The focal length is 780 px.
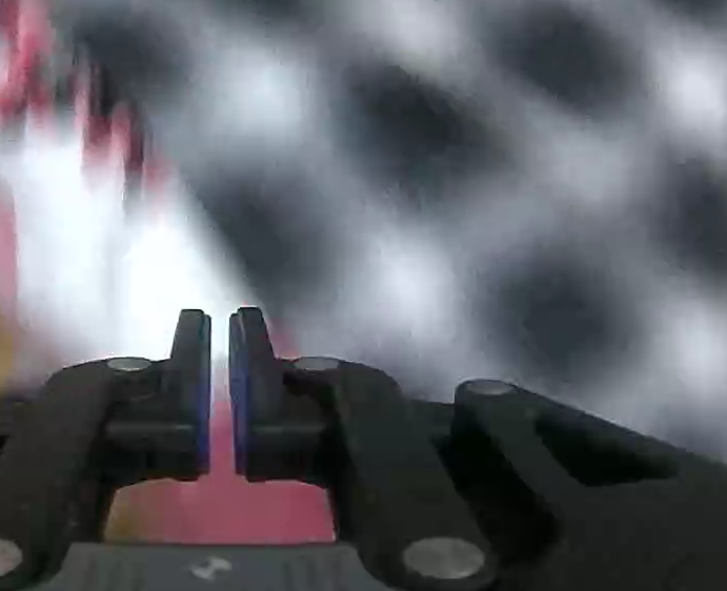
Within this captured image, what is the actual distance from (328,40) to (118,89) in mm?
60

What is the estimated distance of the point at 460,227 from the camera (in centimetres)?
20.4

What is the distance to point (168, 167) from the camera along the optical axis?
203 millimetres

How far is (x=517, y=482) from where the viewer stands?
77mm

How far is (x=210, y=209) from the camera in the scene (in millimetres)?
201

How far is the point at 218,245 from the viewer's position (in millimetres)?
200

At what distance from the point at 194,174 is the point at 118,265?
0.104 feet

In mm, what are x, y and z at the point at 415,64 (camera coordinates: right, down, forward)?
(15, -62, 208)

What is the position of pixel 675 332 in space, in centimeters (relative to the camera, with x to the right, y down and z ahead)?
(8.5, 1.2, 20.2)

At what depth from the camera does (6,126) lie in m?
0.206

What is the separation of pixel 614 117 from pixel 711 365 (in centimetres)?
7.3

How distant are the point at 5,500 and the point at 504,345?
0.151 metres

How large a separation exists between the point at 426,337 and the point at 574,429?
11.2cm

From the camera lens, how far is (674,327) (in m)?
0.202

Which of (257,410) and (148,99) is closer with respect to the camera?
(257,410)

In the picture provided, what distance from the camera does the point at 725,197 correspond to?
20.7 centimetres

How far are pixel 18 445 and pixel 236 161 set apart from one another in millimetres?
138

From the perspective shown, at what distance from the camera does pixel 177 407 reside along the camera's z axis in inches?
3.66

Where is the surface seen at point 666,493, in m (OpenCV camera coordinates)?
(0.031, 0.020, 0.074)

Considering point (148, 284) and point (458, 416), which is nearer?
point (458, 416)
